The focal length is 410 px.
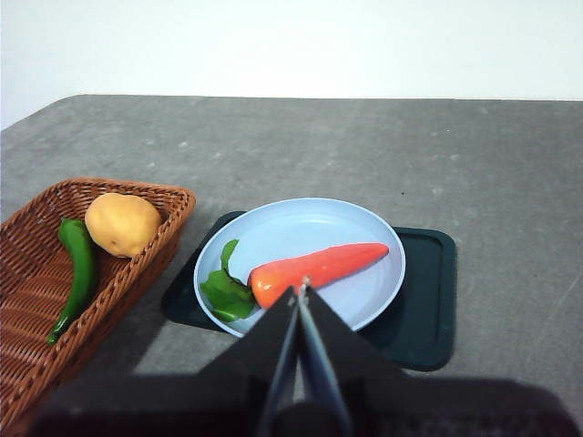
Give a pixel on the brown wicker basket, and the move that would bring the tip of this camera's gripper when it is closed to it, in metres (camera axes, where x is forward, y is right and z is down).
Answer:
[35,301], offset (0.291, -0.265, 0.055)

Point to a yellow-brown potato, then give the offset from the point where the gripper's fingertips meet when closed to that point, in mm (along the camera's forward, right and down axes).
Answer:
(122, 224), offset (278, -172, -23)

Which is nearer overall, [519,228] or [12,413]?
[12,413]

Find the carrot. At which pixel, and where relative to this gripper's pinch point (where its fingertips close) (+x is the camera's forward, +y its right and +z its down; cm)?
(314,268), offset (24.3, 1.3, 1.6)

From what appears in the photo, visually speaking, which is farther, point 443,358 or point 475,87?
point 475,87

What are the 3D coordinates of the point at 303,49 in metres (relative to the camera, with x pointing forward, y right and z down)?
(0.718, 0.009, -0.293)

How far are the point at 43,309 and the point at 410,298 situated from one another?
353 mm

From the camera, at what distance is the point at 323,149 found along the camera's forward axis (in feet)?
1.992

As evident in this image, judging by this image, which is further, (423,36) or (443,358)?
(423,36)

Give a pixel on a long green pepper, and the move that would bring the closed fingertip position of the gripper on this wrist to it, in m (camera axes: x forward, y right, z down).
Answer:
(76, 264), offset (0.279, -0.217, 0.016)

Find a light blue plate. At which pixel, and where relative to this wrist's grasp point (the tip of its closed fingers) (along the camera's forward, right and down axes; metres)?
(301, 224), offset (0.332, 0.003, -0.022)

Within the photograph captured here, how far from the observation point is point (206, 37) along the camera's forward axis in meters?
0.761

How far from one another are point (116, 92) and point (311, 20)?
47.8 centimetres

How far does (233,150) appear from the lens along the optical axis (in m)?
0.638

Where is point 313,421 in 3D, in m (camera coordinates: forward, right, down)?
(0.079, 0.003, 0.039)

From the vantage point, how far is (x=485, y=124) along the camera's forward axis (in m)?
0.609

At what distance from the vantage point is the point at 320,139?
2.082 feet

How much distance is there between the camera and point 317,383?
0.312 ft

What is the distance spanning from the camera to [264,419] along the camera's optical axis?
7.4 cm

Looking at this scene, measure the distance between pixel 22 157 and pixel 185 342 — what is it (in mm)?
559

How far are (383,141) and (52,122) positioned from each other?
658 millimetres

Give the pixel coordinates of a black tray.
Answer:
(423, 310)

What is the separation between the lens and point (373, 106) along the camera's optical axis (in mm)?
707
